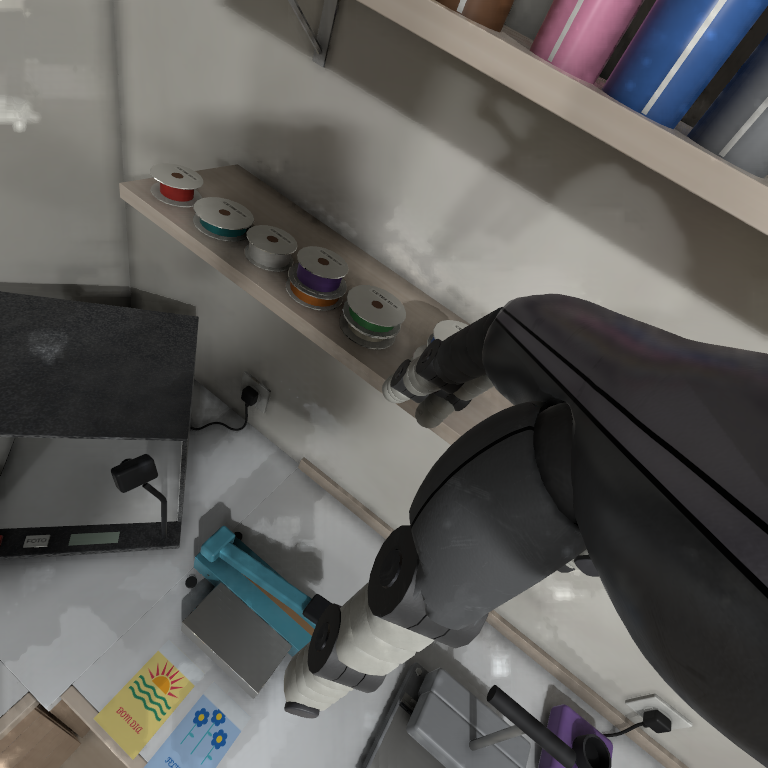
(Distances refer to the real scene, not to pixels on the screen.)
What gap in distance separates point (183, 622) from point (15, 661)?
0.825 feet

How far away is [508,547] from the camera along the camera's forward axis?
75mm

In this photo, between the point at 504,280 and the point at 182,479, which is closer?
the point at 504,280

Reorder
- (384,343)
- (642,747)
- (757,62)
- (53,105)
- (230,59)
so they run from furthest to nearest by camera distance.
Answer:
(642,747) > (53,105) > (230,59) > (384,343) > (757,62)

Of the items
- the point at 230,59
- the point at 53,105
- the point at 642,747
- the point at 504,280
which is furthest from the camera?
the point at 642,747

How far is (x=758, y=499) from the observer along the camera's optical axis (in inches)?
1.74

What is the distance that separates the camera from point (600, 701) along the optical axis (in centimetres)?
95.2

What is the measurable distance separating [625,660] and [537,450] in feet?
3.474

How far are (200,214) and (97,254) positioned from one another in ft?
1.902

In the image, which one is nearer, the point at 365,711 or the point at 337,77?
the point at 337,77

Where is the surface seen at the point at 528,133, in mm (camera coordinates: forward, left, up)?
(517, -171, 297)

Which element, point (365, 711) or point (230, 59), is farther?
point (365, 711)

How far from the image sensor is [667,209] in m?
0.485

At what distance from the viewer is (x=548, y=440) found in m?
0.074

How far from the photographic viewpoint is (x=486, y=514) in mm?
76

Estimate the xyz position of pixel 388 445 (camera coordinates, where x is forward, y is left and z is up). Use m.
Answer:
(0.914, -0.009, -0.129)

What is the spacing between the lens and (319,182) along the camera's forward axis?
2.272 ft

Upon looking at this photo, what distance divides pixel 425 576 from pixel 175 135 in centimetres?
94.9

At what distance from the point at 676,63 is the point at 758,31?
0.208 meters

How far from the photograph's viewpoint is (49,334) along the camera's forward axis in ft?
2.431

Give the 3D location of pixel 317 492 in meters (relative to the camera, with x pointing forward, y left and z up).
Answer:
(1.090, 0.166, -0.271)

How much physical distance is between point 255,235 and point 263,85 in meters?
0.267

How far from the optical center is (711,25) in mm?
270
